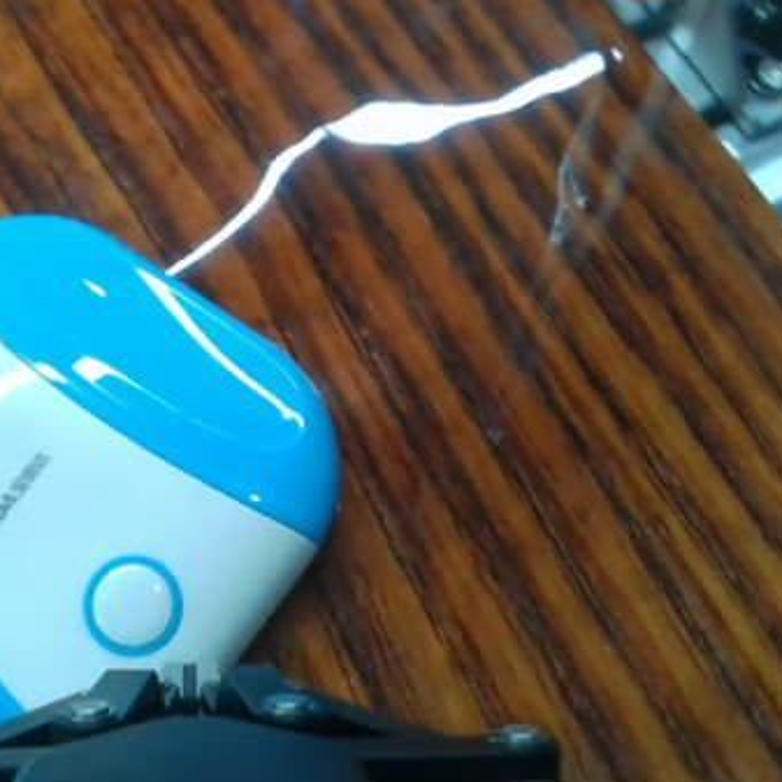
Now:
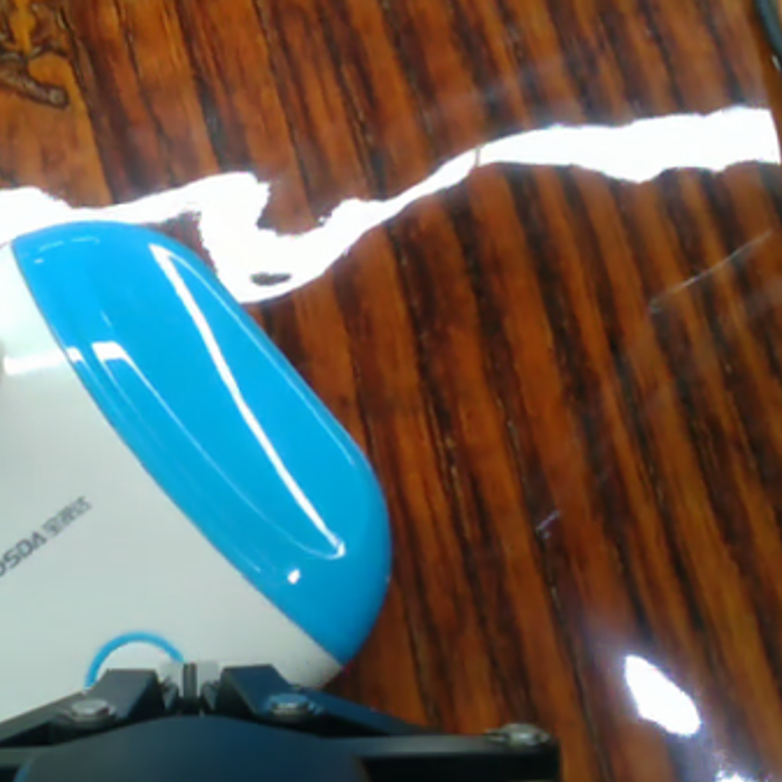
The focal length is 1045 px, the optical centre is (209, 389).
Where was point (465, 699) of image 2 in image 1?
[438, 551]
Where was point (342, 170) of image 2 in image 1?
[204, 127]
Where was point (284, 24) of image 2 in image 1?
[119, 20]
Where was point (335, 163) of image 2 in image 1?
[196, 122]
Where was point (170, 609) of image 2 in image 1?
[145, 529]
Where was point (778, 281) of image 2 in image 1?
[610, 118]
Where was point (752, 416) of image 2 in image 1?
[621, 236]
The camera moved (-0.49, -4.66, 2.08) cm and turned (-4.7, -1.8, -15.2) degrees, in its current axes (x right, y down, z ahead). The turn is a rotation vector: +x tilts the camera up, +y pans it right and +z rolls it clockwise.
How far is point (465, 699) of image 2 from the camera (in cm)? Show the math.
Same point in image 1: (438, 551)
Lens distortion: small
With the camera's turn undone = (438, 551) rotated by (4.7, 1.8, 15.2) degrees = (430, 524)
Shift in y = 524 − 699 = -175 px
Pixels from centre = 524 − 389 = 135 px
Depth = (focal length × move down − pixels from centre × move ahead) ÷ shift = (1045 × (-4.66) − 135 × 2.08) ÷ (-175) = (-4869.7 − 280.8) ÷ (-175) = -5150.5 ÷ (-175) = 29.4 cm
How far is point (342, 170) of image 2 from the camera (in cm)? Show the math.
Same point in image 1: (204, 127)
Lens distortion: small
With the camera's turn undone = (204, 127) rotated by (4.7, 1.8, 15.2) degrees = (319, 47)
Shift in y = 47 − 170 = -123 px
Pixels from centre = 47 − 389 = -342 px
Depth = (focal length × move down − pixels from centre × move ahead) ÷ shift = (1045 × (-4.66) − (-342) × 2.08) ÷ (-123) = (-4869.7 − (-711.36)) ÷ (-123) = -4158.34 ÷ (-123) = 33.8 cm
